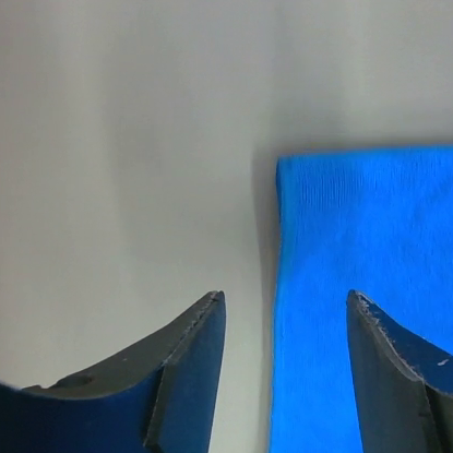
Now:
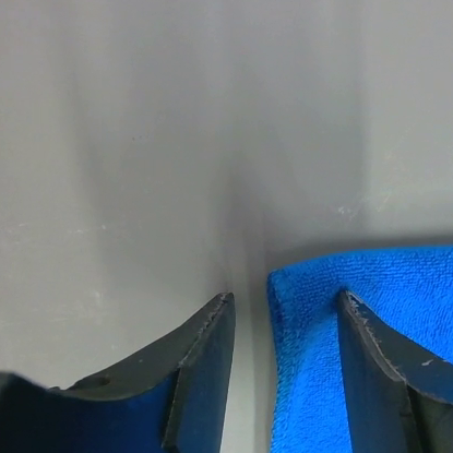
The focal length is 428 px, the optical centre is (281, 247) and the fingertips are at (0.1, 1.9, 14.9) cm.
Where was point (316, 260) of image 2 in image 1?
[318, 155]
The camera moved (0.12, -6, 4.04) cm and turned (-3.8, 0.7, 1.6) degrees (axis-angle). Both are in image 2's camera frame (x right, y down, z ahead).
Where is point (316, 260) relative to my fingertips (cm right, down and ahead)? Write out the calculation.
Same point in image 1: (318, 155)
Lens distortion: small
Corrected for the turn = (318, 155) rotated by (3.8, -0.7, -1.6) degrees = (310, 124)
Shift in y = 124 − 260 = -136 px
Pixels from centre = 124 − 247 = -123 px
Depth = (focal length × move down − pixels from centre × move ahead) / shift = (428 × (-6) − (-123) × 4.04) / (-136) = (-2568 − (-496.92)) / (-136) = -2071.08 / (-136) = 15.2 cm
Right of the camera = (x − centre x) × depth / focal length = (316 − 281) × 15.2 / 428 = 1.2 cm
Down from the camera = (y − centre y) × depth / focal length = (260 − 247) × 15.2 / 428 = 0.5 cm
From the fingertips = (right, down, depth) − fingertips = (1.2, 0.5, 15.2) − (0.1, 1.9, 14.9) = (1.1, -1.4, 0.3) cm
Between the fingers? maybe
